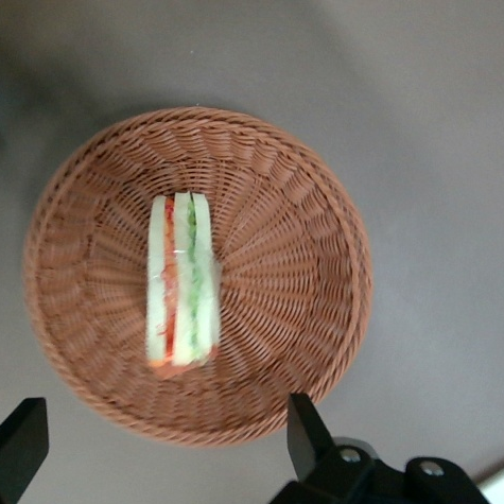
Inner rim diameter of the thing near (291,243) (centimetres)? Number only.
27

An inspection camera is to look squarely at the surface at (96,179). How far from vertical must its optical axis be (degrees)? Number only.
58

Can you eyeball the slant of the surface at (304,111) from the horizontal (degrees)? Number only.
0

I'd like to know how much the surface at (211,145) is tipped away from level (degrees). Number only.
61

